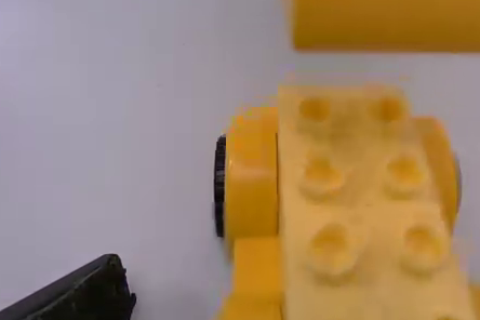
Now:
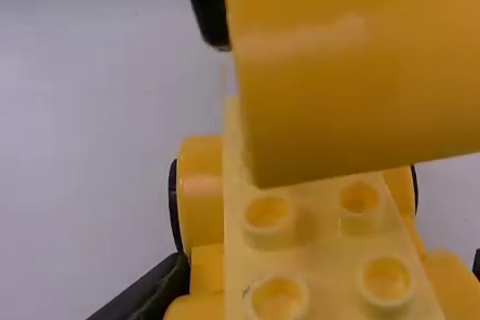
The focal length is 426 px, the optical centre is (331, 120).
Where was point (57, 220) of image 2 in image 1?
[87, 206]
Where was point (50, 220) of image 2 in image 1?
[79, 205]
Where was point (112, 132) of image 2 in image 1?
[141, 112]
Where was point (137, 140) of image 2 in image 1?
[166, 123]
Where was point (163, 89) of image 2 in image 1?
[192, 67]
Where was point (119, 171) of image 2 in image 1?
[148, 157]
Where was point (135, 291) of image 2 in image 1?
on the gripper
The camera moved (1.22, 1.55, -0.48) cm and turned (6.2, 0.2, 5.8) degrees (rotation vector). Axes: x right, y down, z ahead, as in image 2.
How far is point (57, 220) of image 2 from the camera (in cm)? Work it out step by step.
Match in image 1: (87, 206)
Lens distortion: small
Without the rotation = (87, 206) rotated by (-6.2, -0.2, -5.8) degrees = (90, 281)
Parallax in y = 281 - 220 = 61 px
Pixels from centre = 281 - 120 = 161 px
Depth = (focal length * move down - pixels from centre * move ahead) / parallax = (426 * 1.55 - 161 * (-0.48)) / 61 = (660.3 - (-77.28)) / 61 = 737.58 / 61 = 12.1 cm
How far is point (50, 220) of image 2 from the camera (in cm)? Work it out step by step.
Match in image 1: (79, 205)
Lens distortion: small
Without the rotation = (79, 205) rotated by (-6.2, -0.2, -5.8) degrees = (82, 281)
Parallax in y = 281 - 220 = 61 px
Pixels from centre = 281 - 120 = 161 px
Depth = (focal length * move down - pixels from centre * move ahead) / parallax = (426 * 1.55 - 161 * (-0.48)) / 61 = (660.3 - (-77.28)) / 61 = 737.58 / 61 = 12.1 cm
